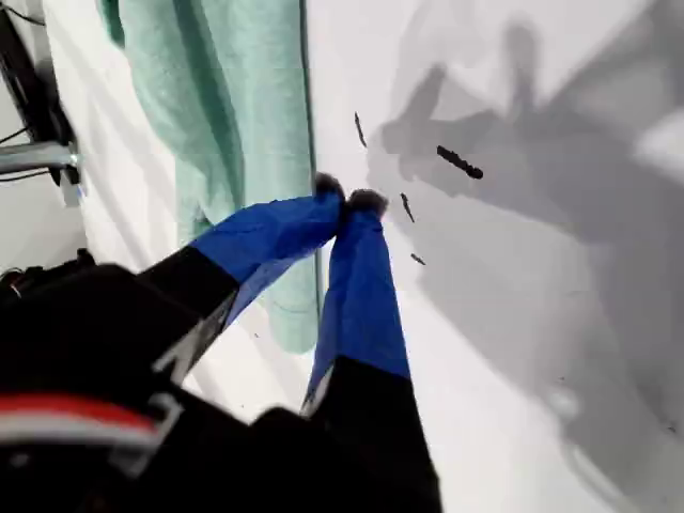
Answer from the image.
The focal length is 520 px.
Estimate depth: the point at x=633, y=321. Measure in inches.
approx. 5.4 in
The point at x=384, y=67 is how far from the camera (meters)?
approx. 0.182 m
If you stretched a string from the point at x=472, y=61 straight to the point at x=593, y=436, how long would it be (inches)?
approx. 4.6 in
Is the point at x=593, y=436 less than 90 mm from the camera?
nope
